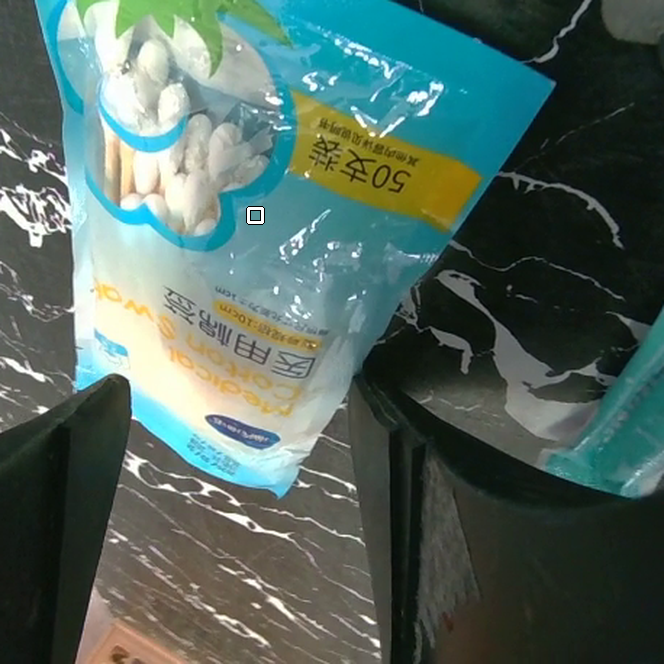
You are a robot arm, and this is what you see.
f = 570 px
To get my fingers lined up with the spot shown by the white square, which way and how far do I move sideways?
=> 0.5 cm right or so.
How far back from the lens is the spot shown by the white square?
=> Its depth is about 10.7 cm.
